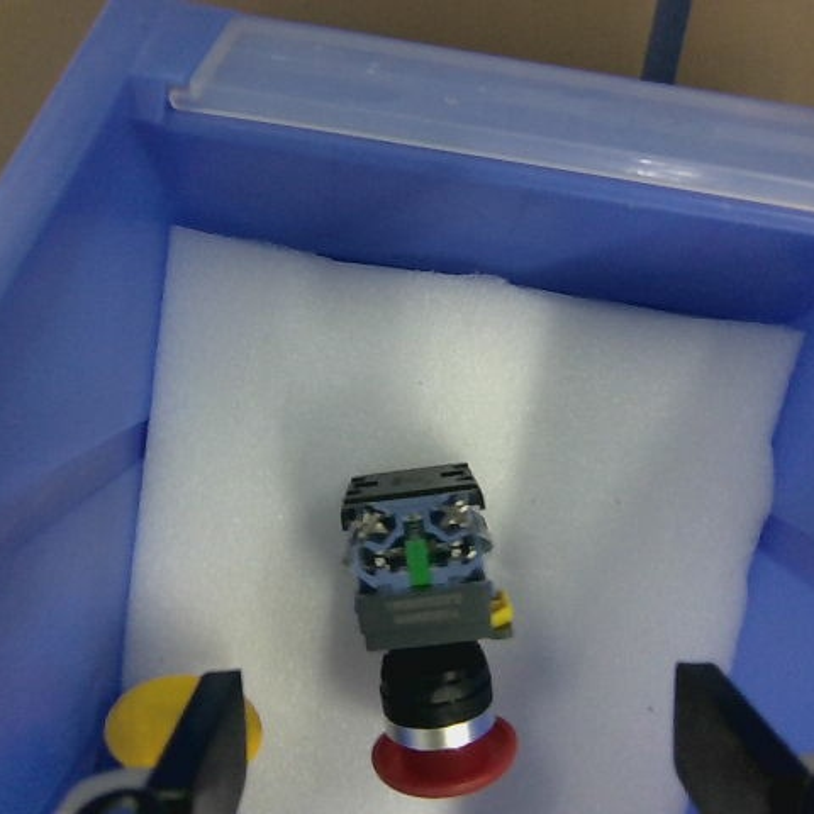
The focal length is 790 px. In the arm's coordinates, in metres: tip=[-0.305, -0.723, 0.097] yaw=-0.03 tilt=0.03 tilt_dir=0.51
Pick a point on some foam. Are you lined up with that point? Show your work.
Foam: pixel (563, 441)
Where the gripper would land: (445, 644)
Error right in the image: about 0.035 m
Error up in the image: about 0.043 m
Image right, in the arm's axes = (cos(yaw), sin(yaw)) = (cos(-0.03), sin(-0.03)) = (1.000, -0.030)
Image up, in the arm's axes = (-sin(yaw), cos(yaw)) = (0.030, 1.000)
Move = error right * image right + error up * image up = 0.035 * (1.000, -0.030) + 0.043 * (0.030, 1.000) = (0.036, 0.042) m
Target = tip + move = (-0.305, -0.723) + (0.036, 0.042) = (-0.269, -0.681) m
Distance to move = sqrt(0.036^2 + 0.042^2) = 0.055 m
Lined up (within 0.02 m)? 0.055 >= 0.02, so no
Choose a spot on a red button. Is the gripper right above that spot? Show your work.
Red button: pixel (426, 652)
Where the gripper would land: (445, 644)
Error right in the image: about -0.005 m
Error up in the image: about -0.004 m
Image right, in the arm's axes = (cos(yaw), sin(yaw)) = (cos(-0.03), sin(-0.03)) = (1.000, -0.030)
Image up, in the arm's axes = (-sin(yaw), cos(yaw)) = (0.030, 1.000)
Move = error right * image right + error up * image up = -0.005 * (1.000, -0.030) + (-0.004) * (0.030, 1.000) = (-0.005, -0.004) m
Target = tip + move = (-0.305, -0.723) + (-0.005, -0.004) = (-0.310, -0.727) m
Distance to move = sqrt((-0.005)^2 + (-0.004)^2) = 0.006 m
Lined up (within 0.02 m)? 0.006 < 0.02, so yes
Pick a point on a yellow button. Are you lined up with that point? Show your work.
Yellow button: pixel (153, 718)
Where the gripper would land: (445, 644)
Error right in the image: about -0.071 m
Error up in the image: about -0.019 m
Image right, in the arm's axes = (cos(yaw), sin(yaw)) = (cos(-0.03), sin(-0.03)) = (1.000, -0.030)
Image up, in the arm's axes = (-sin(yaw), cos(yaw)) = (0.030, 1.000)
Move = error right * image right + error up * image up = -0.071 * (1.000, -0.030) + (-0.019) * (0.030, 1.000) = (-0.072, -0.017) m
Target = tip + move = (-0.305, -0.723) + (-0.072, -0.017) = (-0.377, -0.740) m
Distance to move = sqrt((-0.072)^2 + (-0.017)^2) = 0.074 m
Lined up (within 0.02 m)? 0.074 >= 0.02, so no
